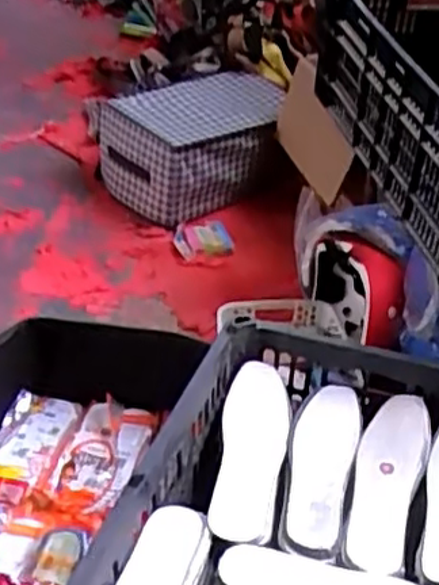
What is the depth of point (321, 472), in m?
0.818
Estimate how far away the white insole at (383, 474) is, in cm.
81.4
